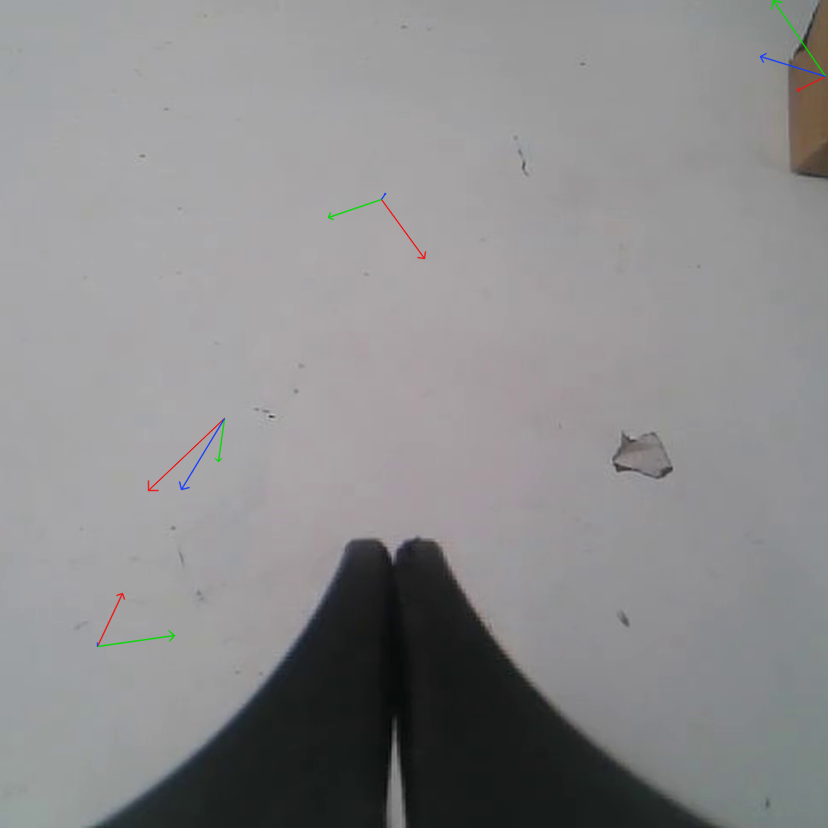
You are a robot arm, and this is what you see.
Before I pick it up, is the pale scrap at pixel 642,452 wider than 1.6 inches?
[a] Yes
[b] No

[b]

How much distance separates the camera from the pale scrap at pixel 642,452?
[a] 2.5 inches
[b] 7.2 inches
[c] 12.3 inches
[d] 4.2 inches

[c]

